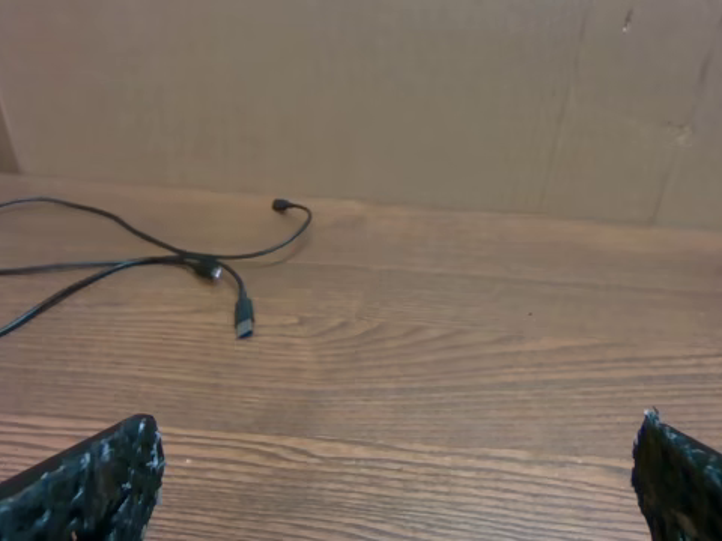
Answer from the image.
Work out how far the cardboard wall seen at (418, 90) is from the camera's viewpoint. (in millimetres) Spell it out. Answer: five hundred fifty-three millimetres
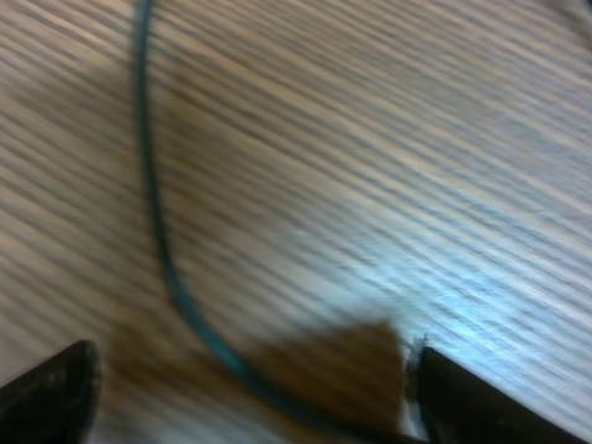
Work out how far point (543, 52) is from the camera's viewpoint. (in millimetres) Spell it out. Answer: one hundred nineteen millimetres
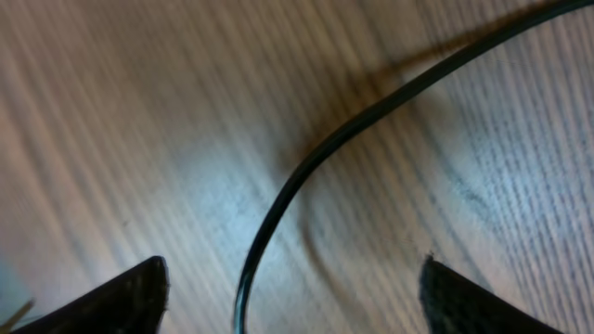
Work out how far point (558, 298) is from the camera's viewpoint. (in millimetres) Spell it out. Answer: one hundred twenty millimetres
